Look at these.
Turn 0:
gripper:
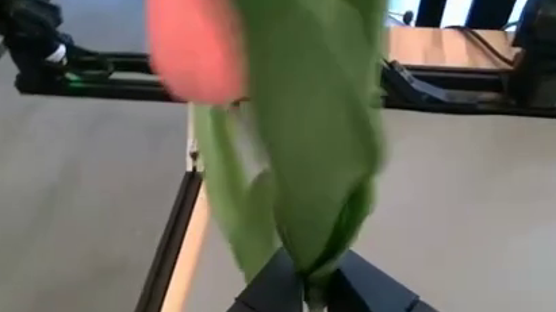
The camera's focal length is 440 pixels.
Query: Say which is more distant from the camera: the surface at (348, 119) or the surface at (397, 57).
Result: The surface at (397, 57)
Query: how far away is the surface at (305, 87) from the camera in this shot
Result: 7.6 cm
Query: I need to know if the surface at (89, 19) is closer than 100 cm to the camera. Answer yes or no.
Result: No
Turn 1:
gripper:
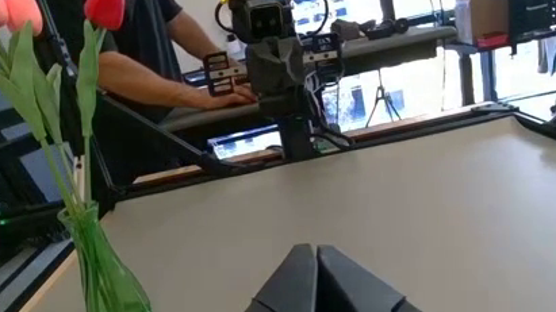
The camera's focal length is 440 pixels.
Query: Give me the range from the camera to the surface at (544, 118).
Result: 67.7 cm
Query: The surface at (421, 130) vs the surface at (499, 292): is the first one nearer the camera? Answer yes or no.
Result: No
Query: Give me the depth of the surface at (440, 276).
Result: 38.8 cm
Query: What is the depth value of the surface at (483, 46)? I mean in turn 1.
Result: 224.1 cm
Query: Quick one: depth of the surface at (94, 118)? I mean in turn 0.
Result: 179.3 cm
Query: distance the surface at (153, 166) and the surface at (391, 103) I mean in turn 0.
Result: 124.4 cm
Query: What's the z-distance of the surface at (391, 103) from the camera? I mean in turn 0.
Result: 50.6 cm
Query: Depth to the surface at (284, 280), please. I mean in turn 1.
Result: 8.1 cm
